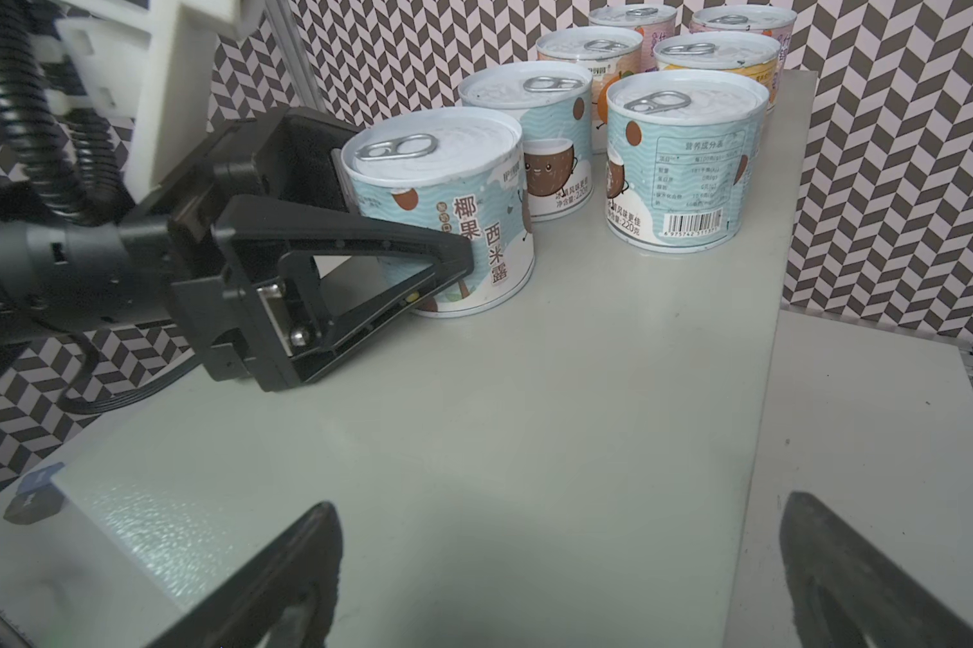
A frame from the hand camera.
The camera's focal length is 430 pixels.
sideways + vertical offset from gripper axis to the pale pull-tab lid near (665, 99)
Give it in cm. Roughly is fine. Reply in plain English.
Slide 6 cm right and 7 cm up.
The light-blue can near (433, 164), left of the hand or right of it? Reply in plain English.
Confirmed: left.
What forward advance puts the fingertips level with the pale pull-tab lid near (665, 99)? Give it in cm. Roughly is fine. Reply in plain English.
16 cm from the fingertips.
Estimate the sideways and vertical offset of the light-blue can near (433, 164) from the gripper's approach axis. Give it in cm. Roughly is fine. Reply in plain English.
It's 4 cm left and 5 cm up.
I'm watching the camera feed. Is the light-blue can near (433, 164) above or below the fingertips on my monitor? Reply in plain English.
The light-blue can near (433, 164) appears above the fingertips in the image.
